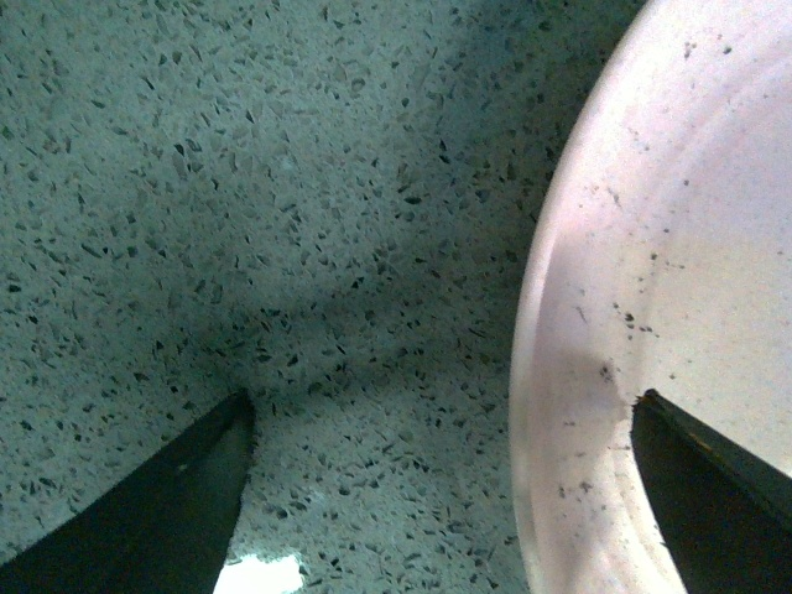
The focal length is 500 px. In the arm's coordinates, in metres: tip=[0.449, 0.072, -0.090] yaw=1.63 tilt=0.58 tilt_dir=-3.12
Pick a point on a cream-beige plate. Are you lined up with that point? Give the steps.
Cream-beige plate: at (658, 285)
Where the gripper would land: (436, 404)
Gap right in the image ≈ 0.048 m
Gap up in the image ≈ 0.026 m
Image right, in the arm's axes = (cos(yaw), sin(yaw)) = (cos(1.63), sin(1.63)) = (-0.059, 0.998)
Image up, in the arm's axes = (-sin(yaw), cos(yaw)) = (-0.998, -0.059)
Move = gap right * image right + gap up * image up = 0.048 * (-0.059, 0.998) + 0.026 * (-0.998, -0.059) = (-0.029, 0.046) m
Goal = tip + move = (0.449, 0.072) + (-0.029, 0.046) = (0.420, 0.118) m
Length of the move = sqrt((-0.029)^2 + 0.046^2) = 0.054 m
Lined up (within 0.02 m)? 0.054 >= 0.02, so no
